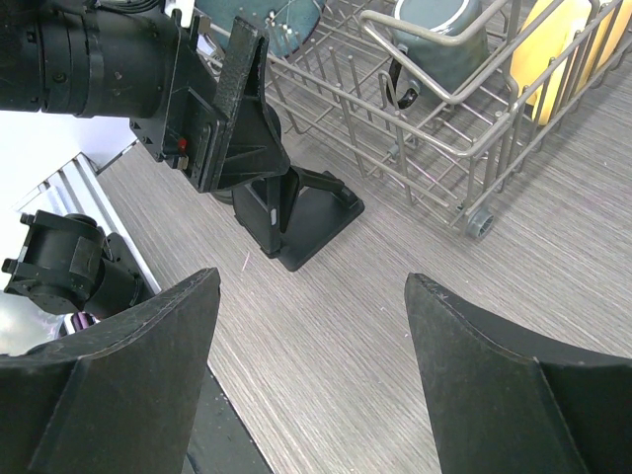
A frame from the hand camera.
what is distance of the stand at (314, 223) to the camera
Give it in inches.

17.3 in.

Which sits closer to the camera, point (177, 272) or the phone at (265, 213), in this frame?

The phone at (265, 213).

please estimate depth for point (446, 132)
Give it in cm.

44.7 cm.

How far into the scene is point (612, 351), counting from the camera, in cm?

31.0 cm.

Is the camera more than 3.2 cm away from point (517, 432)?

Yes.

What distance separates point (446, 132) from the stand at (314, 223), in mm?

187 mm.

